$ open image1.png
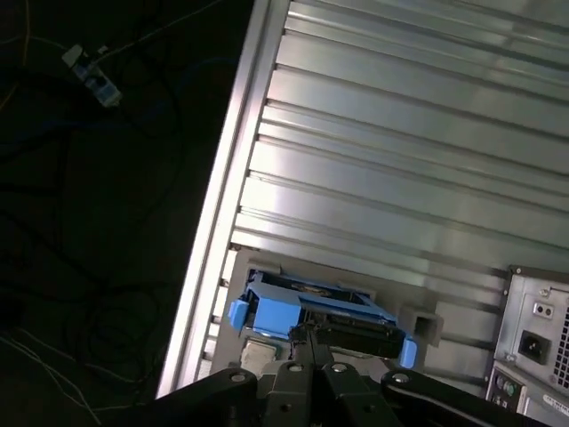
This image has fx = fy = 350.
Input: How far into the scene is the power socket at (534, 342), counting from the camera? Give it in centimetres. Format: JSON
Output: {"result_cm": 33.5}
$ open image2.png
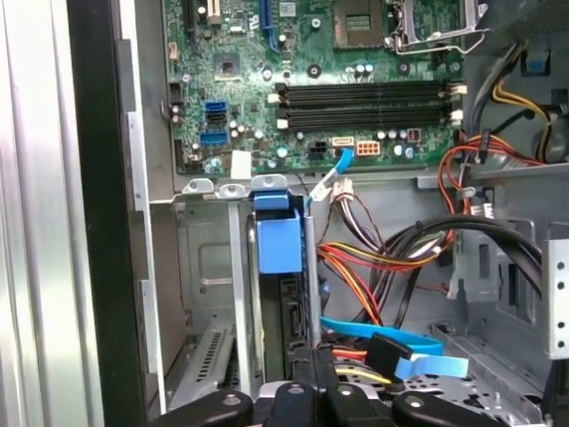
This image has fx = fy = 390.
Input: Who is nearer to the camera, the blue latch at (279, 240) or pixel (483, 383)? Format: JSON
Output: {"result": "blue latch at (279, 240)"}
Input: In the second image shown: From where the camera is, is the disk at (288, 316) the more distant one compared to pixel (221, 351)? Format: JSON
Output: {"result": false}
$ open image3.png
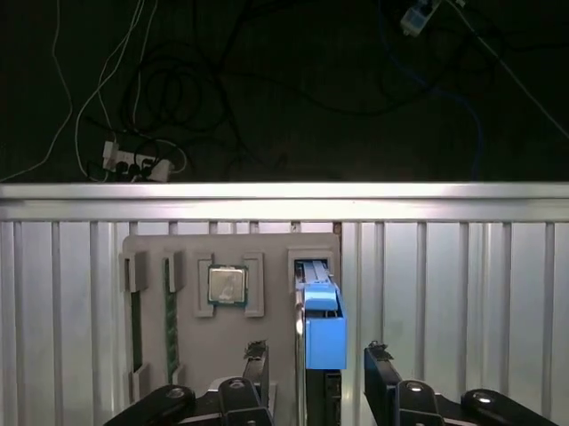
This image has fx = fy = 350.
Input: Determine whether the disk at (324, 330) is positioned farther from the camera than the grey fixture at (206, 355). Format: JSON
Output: {"result": false}
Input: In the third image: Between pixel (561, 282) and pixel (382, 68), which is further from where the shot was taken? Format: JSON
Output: {"result": "pixel (382, 68)"}
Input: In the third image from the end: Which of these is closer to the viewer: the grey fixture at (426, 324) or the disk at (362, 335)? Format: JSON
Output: {"result": "disk"}
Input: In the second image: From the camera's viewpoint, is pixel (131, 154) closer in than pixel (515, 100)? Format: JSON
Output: {"result": true}
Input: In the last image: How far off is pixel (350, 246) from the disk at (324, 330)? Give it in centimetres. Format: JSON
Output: {"result_cm": 16.5}
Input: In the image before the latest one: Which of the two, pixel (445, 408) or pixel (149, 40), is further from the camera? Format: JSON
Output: {"result": "pixel (149, 40)"}
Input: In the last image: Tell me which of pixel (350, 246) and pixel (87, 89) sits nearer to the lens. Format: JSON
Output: {"result": "pixel (350, 246)"}
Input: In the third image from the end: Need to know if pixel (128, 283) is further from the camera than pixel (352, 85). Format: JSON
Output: {"result": true}
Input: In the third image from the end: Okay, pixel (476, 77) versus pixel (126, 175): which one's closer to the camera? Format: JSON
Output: {"result": "pixel (476, 77)"}
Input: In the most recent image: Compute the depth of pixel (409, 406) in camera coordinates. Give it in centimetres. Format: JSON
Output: {"result_cm": 9.7}
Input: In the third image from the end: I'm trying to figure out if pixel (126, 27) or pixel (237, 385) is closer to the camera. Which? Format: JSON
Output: {"result": "pixel (237, 385)"}
